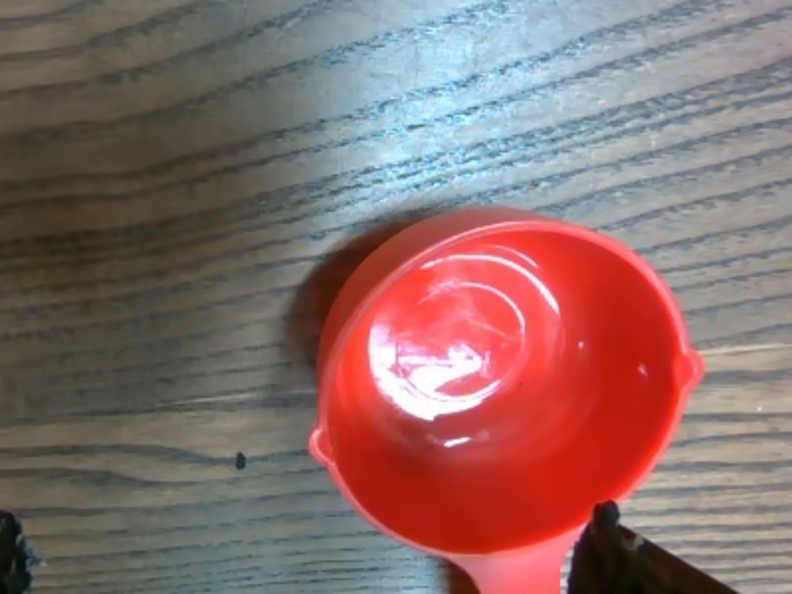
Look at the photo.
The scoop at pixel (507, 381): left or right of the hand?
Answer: right
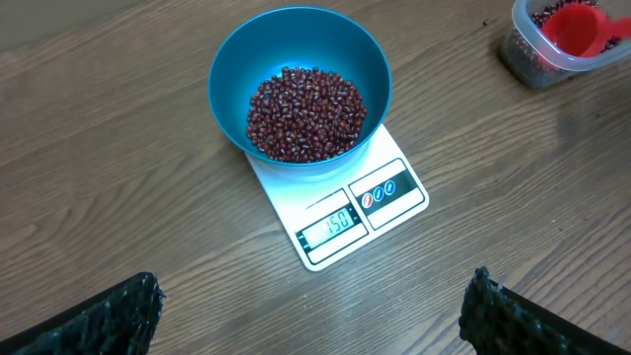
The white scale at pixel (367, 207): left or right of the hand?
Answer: right
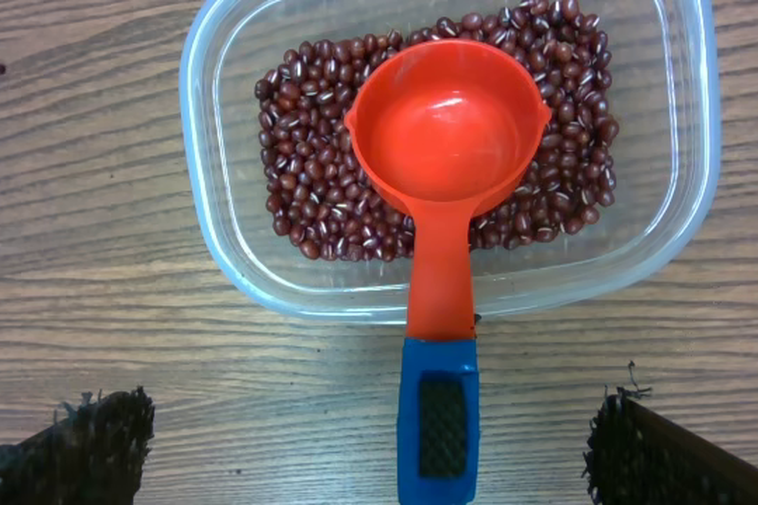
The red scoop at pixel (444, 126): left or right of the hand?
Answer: right
